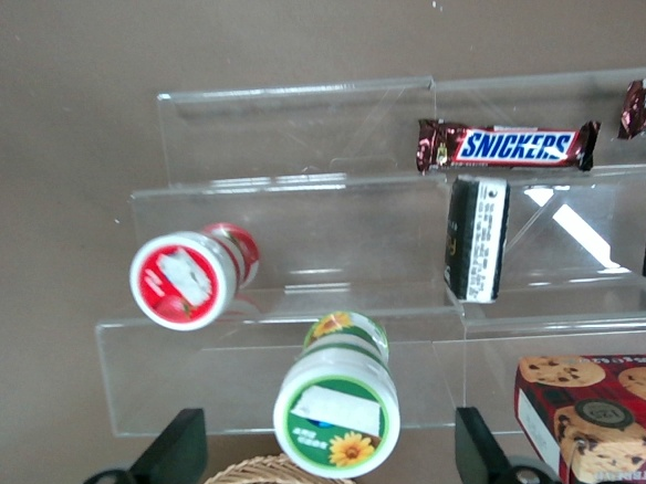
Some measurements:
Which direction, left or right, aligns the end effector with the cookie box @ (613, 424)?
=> Right.
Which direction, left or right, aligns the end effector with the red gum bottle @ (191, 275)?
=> Left.
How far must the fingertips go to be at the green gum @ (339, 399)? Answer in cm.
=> 2.5 centimetres.
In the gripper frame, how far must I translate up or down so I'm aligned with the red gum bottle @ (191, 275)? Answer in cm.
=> 3.7 centimetres up.
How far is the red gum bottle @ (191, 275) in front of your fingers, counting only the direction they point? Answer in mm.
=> 84 millimetres.
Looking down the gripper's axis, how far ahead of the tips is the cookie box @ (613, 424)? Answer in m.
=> 0.033 metres.
